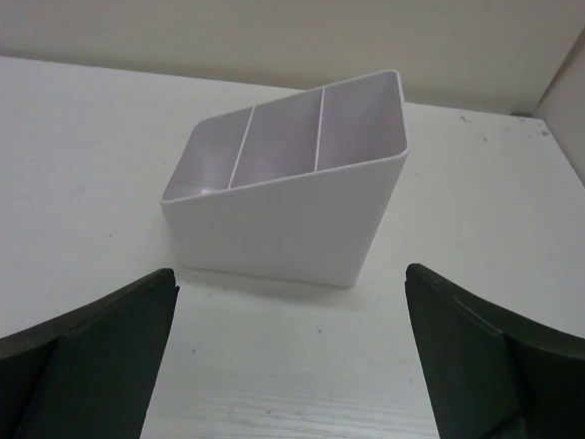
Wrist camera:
the spot at pixel (363, 160)–the spot at pixel (174, 394) distance (millimetres): 215
the spot at pixel (363, 160) depth value (millimetres): 318
which nearer the spot at pixel (205, 280) or the spot at pixel (485, 174): spot at pixel (205, 280)
the spot at pixel (105, 79) depth from viewpoint (millimetres): 480
the spot at pixel (174, 394) compared to the spot at pixel (231, 155), nearer: spot at pixel (174, 394)
distance between the spot at pixel (137, 368) and the spot at pixel (231, 155) (millimetres): 244
the spot at pixel (137, 368) distance to camera (millimetres): 115
